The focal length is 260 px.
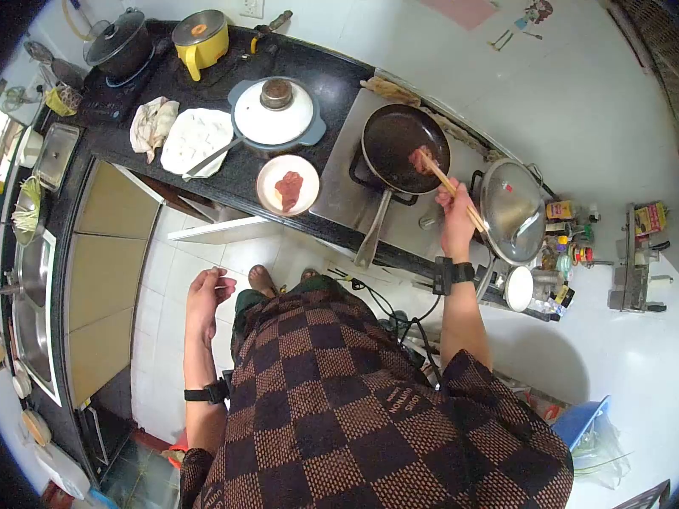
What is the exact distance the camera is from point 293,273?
1447 mm

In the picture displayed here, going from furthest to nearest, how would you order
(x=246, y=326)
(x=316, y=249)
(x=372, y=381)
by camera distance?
(x=316, y=249), (x=246, y=326), (x=372, y=381)

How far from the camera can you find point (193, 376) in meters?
0.358

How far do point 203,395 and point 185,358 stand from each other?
0.232 ft

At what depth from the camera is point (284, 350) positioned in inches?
13.20

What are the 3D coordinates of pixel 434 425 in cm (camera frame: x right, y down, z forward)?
(8.7, 16.5, 19.8)

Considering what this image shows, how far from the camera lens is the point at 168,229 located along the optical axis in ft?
4.078

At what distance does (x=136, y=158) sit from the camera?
0.579 m

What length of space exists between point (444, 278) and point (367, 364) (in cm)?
22.1

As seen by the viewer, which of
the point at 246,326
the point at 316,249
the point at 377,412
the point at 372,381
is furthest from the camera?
the point at 316,249

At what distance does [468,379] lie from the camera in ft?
0.981

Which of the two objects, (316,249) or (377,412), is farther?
(316,249)

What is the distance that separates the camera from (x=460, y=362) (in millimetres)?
341

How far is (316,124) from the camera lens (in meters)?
0.580

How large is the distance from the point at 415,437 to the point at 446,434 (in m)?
0.029

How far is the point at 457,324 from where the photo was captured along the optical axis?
0.422 m

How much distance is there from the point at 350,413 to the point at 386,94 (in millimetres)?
822

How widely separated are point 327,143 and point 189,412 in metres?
0.711

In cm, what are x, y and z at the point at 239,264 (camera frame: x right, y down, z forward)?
(-54.0, 5.3, 133.7)

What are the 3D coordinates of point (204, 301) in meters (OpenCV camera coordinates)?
(-0.237, 0.083, 0.409)

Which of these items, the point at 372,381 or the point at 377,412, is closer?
the point at 377,412

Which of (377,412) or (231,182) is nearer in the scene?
(377,412)

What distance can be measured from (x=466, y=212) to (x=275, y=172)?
458 mm
